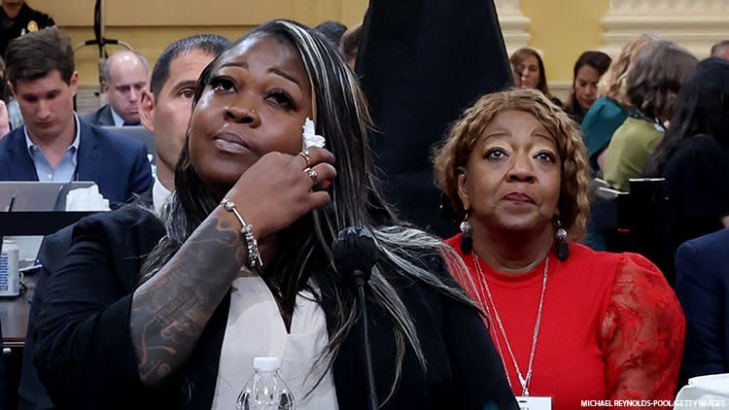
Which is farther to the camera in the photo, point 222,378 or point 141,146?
point 141,146

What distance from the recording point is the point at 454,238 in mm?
3170

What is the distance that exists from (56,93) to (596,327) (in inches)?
129

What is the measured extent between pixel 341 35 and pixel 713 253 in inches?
109

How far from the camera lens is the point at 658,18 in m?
9.27

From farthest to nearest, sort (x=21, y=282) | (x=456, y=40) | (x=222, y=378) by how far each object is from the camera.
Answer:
(x=21, y=282) → (x=456, y=40) → (x=222, y=378)

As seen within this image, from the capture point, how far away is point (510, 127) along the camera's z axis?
10.2 ft

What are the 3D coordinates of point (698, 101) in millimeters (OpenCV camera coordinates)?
(1138, -353, 4672)

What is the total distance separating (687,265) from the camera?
11.0ft

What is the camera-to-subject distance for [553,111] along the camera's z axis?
312 cm

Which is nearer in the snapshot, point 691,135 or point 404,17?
point 404,17

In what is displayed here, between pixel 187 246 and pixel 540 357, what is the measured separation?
1268 millimetres

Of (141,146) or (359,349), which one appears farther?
(141,146)

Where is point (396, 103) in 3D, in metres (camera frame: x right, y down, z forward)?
(0.06, -0.21, 2.78)

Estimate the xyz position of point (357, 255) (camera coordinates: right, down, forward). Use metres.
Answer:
(-0.01, 0.06, 1.77)

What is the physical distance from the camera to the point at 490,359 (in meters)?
2.03

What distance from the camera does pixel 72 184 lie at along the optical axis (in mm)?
4512

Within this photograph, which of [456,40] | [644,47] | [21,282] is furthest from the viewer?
[644,47]

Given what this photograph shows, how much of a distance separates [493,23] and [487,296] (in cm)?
65

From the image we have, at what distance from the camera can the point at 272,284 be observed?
204 cm

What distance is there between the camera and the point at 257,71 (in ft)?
6.61

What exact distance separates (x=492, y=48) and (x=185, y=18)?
7475 millimetres

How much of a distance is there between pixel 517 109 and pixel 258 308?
127cm
